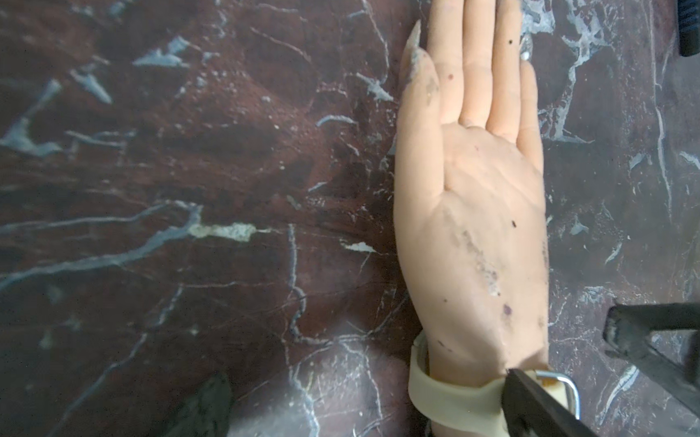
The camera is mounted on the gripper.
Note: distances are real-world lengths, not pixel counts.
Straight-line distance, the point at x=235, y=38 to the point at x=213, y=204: 5.6 cm.
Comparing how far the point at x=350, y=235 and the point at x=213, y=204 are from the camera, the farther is the point at x=350, y=235.
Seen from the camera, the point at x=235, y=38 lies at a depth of 10.2 cm.
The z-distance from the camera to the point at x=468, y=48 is 13.2 cm.
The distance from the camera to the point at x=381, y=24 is 12.8 cm.
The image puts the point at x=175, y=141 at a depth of 9.4 cm.
